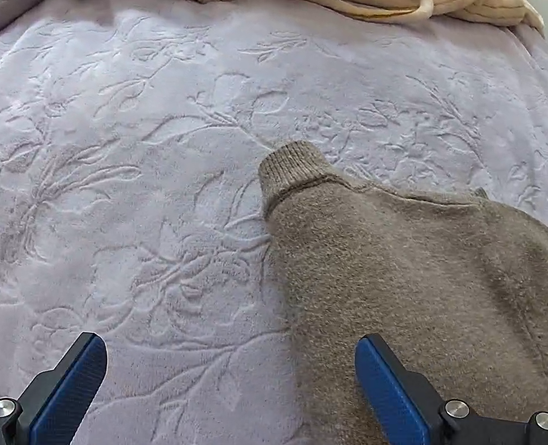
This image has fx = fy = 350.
**Find the depth of the spot at (406,55). In centimeters, please.**
28.8

**Depth reading at the spot at (98,161) (centimeters)?**
20.0

**Could you estimate how far the spot at (45,413) is from the camera (centimeters)?**
6.2

